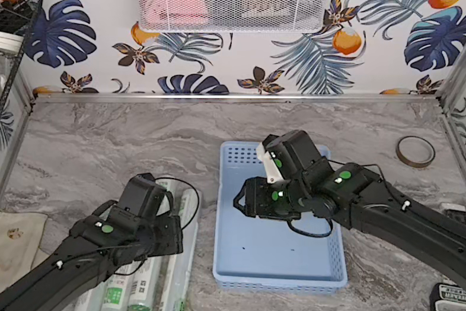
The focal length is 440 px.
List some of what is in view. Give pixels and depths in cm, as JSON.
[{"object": "white bowl in basket", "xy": [1, 39], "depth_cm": 81.6}, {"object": "beige work glove", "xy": [8, 241], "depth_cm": 96.6}, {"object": "brown tape ring", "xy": [408, 161], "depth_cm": 110.2}]
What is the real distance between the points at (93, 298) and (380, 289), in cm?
57.3
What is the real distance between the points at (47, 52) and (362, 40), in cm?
82.0
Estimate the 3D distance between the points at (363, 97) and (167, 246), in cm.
79.3
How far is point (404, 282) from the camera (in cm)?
91.2
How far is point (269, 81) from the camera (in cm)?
124.2
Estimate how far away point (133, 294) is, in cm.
85.5
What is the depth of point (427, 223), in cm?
52.2
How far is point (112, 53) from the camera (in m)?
1.168
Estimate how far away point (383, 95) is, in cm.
128.4
